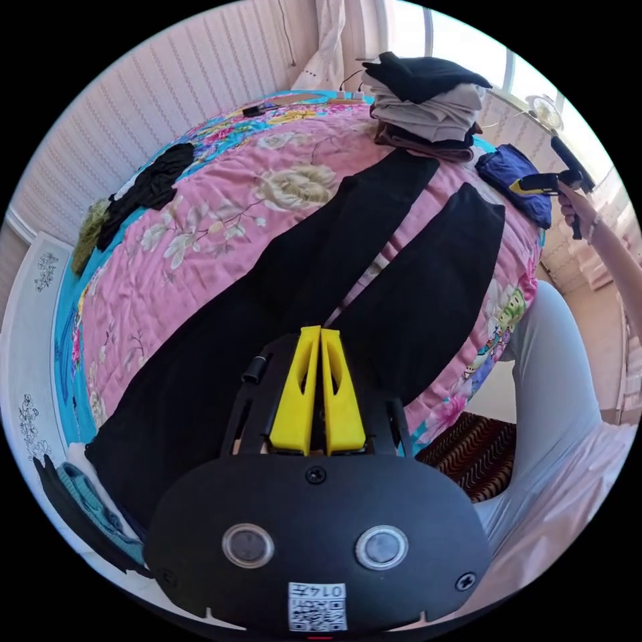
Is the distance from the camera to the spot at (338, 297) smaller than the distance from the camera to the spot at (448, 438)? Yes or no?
Yes.
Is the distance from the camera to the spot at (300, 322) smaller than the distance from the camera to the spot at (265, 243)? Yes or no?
Yes.
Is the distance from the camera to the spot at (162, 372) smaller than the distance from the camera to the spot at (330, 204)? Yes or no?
Yes.
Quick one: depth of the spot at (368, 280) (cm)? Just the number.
25.5
